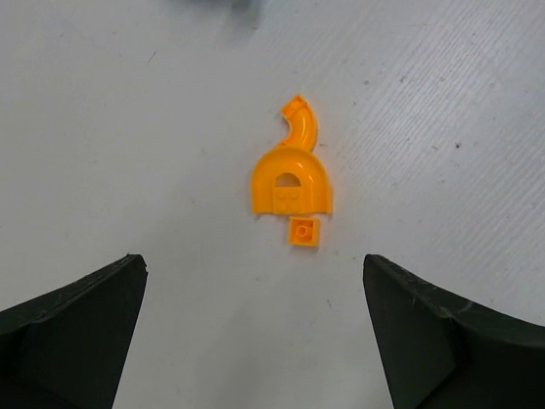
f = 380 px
Query: I need the 3D location of the orange curl in the camera's coordinate frame (x right, y up, z backward). What is it in cm?
Result: (2.0, 5.7, -22.2)
